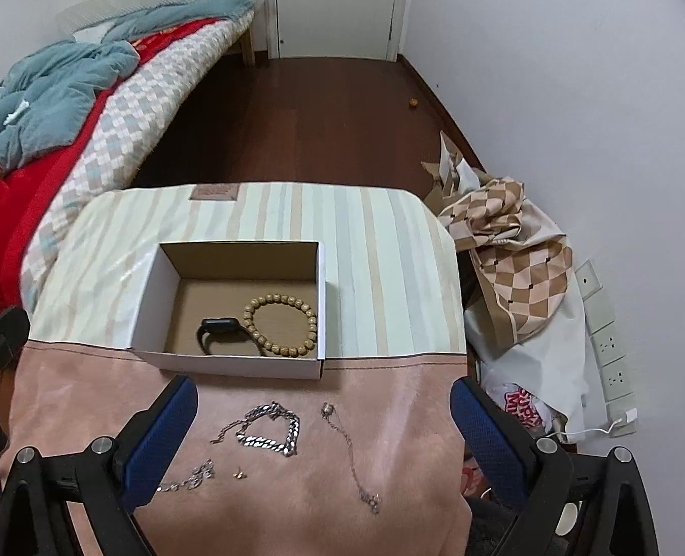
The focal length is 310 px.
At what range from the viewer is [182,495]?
22.1cm

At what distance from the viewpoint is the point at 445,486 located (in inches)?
9.85

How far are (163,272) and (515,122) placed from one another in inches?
43.70

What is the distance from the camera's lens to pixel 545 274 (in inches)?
25.10

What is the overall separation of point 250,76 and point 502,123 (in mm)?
1518

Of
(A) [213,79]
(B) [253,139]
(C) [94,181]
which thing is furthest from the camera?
(A) [213,79]

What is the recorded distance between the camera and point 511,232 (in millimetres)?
673

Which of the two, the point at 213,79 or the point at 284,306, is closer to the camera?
the point at 284,306

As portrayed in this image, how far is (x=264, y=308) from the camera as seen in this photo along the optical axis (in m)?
0.34

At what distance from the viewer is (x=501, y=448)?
69 millimetres

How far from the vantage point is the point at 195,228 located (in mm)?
386

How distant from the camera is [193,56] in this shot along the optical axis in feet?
2.62

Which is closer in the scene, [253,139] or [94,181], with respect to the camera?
[94,181]

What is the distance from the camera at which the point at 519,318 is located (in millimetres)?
598

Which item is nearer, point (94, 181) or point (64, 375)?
point (64, 375)

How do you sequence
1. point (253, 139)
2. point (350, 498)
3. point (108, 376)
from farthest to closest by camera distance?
point (253, 139), point (108, 376), point (350, 498)

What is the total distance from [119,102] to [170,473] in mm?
815

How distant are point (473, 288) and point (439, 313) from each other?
44.8 centimetres

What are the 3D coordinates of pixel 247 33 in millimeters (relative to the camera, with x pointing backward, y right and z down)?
(-1536, -594, -1637)

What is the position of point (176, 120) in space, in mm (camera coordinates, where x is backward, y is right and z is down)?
(-1309, -844, -830)

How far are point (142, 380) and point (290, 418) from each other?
0.17m

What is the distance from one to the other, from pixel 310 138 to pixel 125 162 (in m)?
0.90

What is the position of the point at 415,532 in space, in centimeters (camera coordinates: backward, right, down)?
(-22.2, 7.6, 24.5)
